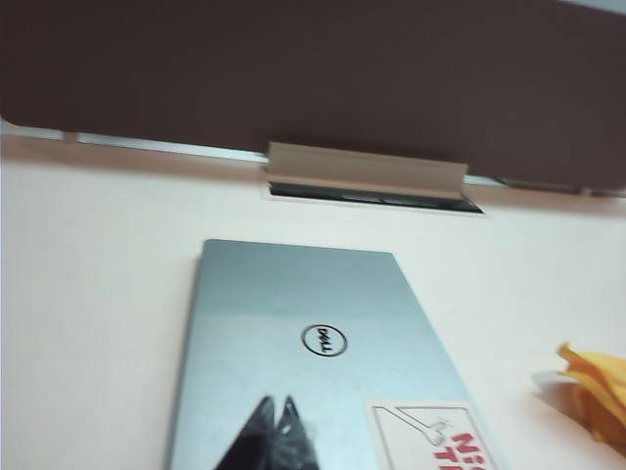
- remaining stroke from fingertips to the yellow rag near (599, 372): 8in
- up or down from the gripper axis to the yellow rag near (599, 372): down
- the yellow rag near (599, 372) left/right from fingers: 10in right
